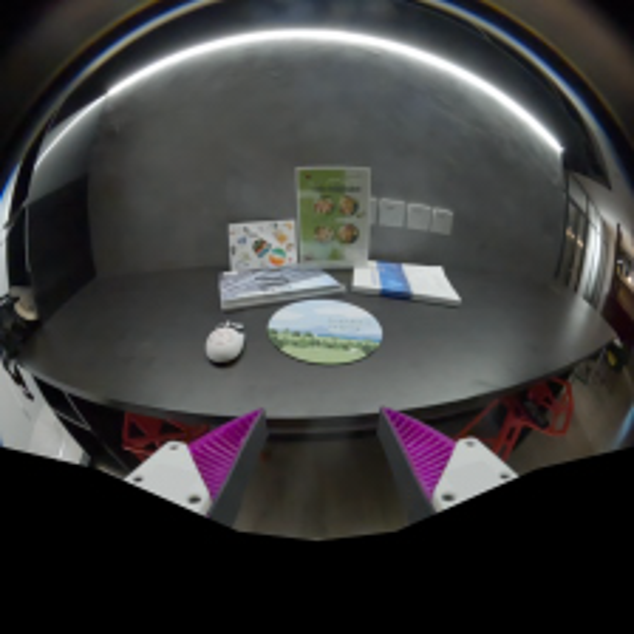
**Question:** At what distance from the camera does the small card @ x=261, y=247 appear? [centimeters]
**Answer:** about 74.0 cm

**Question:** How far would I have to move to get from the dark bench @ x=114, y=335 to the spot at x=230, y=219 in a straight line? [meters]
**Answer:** about 0.508 m

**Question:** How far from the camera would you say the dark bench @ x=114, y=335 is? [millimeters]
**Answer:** about 414 mm

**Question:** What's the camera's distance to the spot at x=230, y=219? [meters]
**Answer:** about 0.728 m

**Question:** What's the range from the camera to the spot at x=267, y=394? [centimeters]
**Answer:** about 32.3 cm

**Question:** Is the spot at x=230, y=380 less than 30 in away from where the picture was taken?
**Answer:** yes

